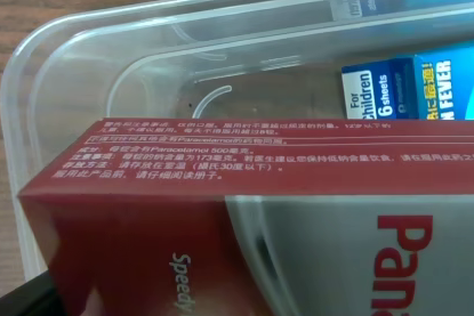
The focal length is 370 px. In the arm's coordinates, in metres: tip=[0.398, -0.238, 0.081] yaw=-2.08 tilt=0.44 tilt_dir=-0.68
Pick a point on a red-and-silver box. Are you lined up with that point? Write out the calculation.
Red-and-silver box: at (298, 231)
Where the gripper would land: (286, 248)
Gap right in the picture ~ -0.001 m
Gap up in the picture ~ 0.017 m
Picture right, in the arm's axes = (cos(yaw), sin(yaw)) = (cos(-2.08), sin(-2.08)) = (-0.487, -0.873)
Picture up, in the arm's axes = (-sin(yaw), cos(yaw)) = (0.873, -0.487)
Move = gap right * picture right + gap up * picture up = -0.001 * (-0.487, -0.873) + 0.017 * (0.873, -0.487) = (0.015, -0.007) m
Goal = tip + move = (0.398, -0.238) + (0.015, -0.007) = (0.413, -0.245) m
Length of the move = sqrt(0.015**2 + (-0.007)**2) = 0.017 m
Lined up (within 0.02 m)? 0.017 < 0.02, so yes
